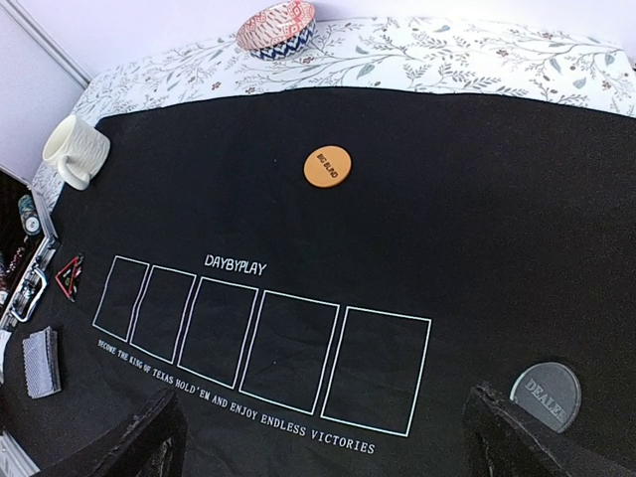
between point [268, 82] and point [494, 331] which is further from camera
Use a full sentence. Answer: Between point [268, 82] and point [494, 331], the more distant from the lens is point [268, 82].
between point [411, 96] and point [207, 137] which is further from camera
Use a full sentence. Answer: Between point [411, 96] and point [207, 137], the more distant from the lens is point [207, 137].
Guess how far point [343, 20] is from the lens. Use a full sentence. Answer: From where the picture was taken, point [343, 20] is about 443 millimetres away.
